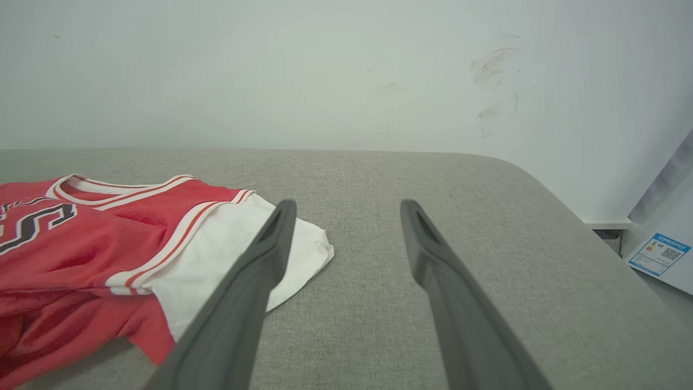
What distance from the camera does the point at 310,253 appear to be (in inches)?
8.76

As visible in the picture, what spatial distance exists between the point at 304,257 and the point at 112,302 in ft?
0.42

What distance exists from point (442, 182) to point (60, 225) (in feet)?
1.23

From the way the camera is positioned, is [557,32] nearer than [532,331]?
No

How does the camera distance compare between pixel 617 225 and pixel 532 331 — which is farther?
pixel 617 225

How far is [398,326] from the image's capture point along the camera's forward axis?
187 mm

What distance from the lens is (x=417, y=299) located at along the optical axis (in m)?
0.20

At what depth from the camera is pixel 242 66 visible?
0.50m

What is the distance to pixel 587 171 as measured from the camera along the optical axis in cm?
64.2

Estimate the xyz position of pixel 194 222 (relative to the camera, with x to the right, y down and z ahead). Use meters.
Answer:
(-0.123, 0.024, 0.212)

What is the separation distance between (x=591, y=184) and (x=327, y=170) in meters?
0.73

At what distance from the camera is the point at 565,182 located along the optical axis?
0.66 m

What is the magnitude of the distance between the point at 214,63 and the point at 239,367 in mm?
569

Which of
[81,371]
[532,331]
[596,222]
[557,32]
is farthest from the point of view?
[596,222]

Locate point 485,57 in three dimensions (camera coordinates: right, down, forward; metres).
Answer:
(0.265, -0.256, 0.492)

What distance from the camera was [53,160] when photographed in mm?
376

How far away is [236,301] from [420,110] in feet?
1.81

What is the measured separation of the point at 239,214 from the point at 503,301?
0.23 m

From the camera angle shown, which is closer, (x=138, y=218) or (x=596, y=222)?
(x=138, y=218)

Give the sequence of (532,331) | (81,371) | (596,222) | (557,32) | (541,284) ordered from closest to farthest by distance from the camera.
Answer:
(81,371), (532,331), (541,284), (557,32), (596,222)

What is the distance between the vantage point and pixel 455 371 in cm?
6.1

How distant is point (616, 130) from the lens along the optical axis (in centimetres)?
58.0

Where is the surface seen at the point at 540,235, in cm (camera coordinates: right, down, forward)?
(20.8, 4.6, 27.7)
